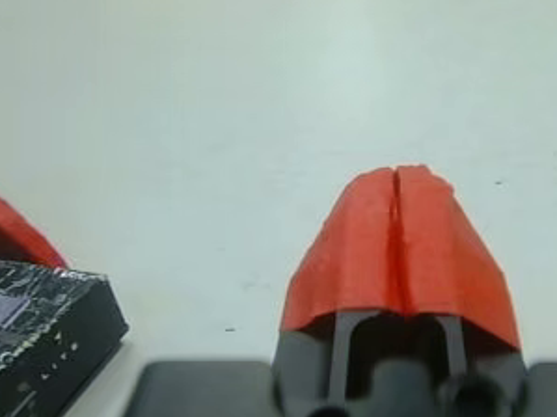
The difference in camera distance, pixel (97,0) minus pixel (278,172), is 39.2 cm.
The distance between the camera and pixel (187,131) comes out to 34.3 cm.
Looking through the camera, pixel (203,274) is about 22.6 cm away.
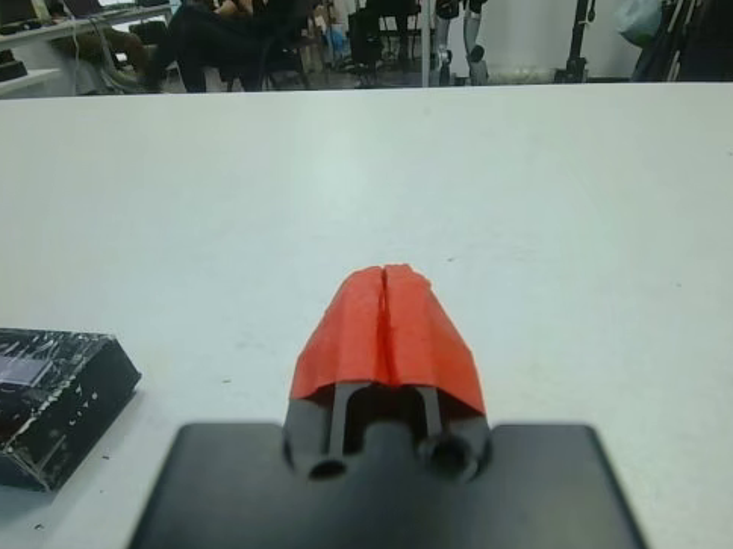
The difference in camera distance, pixel (580,114) minus pixel (170,215), is 15.1 cm.
The distance between the camera and pixel (339,120) comes out to 57.1 cm.
Looking through the camera, pixel (5,381) is about 16.5 cm away.
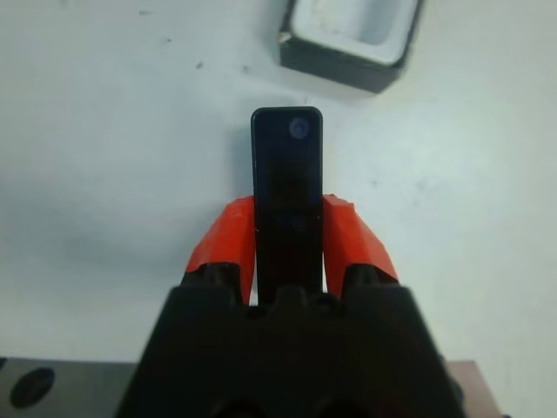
The distance between the camera and pixel (351,76) comes out to 10.6 cm.
Looking through the camera, pixel (26,76) is about 10.6 cm away.
